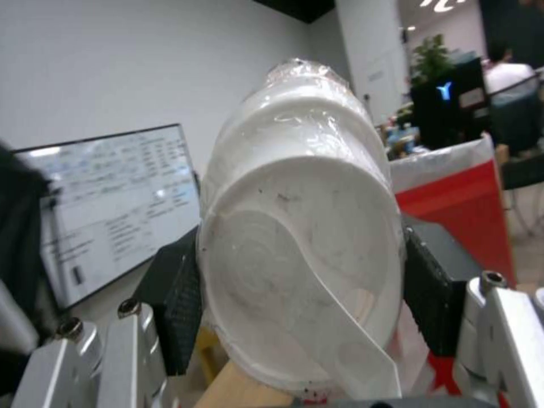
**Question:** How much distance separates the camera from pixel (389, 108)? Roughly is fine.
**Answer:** Pixel (389, 108) sits about 472 cm away.

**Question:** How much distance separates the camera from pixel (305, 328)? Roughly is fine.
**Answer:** Pixel (305, 328) sits about 11 cm away.

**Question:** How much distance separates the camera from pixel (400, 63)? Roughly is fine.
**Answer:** Pixel (400, 63) sits about 452 cm away.

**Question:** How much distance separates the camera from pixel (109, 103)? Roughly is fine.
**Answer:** Pixel (109, 103) sits about 240 cm away.

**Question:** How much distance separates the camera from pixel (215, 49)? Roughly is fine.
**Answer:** Pixel (215, 49) sits about 357 cm away.

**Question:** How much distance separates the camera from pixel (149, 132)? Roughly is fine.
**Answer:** Pixel (149, 132) sits about 256 cm away.

